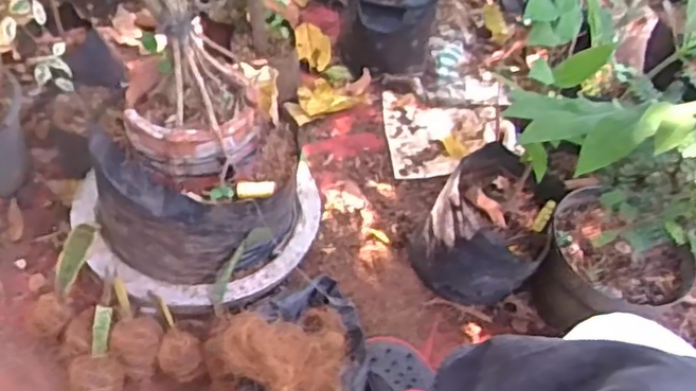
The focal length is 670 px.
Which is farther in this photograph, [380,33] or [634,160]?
[380,33]

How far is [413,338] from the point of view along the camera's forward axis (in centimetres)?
98.5

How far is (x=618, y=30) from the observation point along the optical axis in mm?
1156

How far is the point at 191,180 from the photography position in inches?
34.59

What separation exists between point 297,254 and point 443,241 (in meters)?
0.214

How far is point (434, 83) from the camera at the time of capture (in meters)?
1.390

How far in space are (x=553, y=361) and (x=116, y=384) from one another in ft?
1.853

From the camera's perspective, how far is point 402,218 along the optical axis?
1.127m

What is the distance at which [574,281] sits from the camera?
92.6cm

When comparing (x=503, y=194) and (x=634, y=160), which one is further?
(x=503, y=194)

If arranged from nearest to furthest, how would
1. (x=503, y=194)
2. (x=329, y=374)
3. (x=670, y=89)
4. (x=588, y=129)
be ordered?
(x=588, y=129) < (x=329, y=374) < (x=670, y=89) < (x=503, y=194)

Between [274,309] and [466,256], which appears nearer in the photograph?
[274,309]

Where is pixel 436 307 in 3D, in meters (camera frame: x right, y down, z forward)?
(0.140, 0.178, 1.048)

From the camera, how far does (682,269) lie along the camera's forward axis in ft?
3.133

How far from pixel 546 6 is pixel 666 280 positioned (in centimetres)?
43.1

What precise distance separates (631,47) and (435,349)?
67.0 cm

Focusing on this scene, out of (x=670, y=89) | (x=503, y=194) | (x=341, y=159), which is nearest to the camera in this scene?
(x=670, y=89)

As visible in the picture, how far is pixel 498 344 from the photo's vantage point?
72.2 centimetres

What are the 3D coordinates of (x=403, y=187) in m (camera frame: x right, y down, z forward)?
(0.098, -0.013, 1.202)

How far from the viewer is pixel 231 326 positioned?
2.731 feet

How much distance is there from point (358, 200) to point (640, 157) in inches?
18.45

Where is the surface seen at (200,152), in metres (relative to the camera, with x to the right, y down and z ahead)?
(-0.184, -0.053, 0.845)

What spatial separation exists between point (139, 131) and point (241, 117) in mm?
128
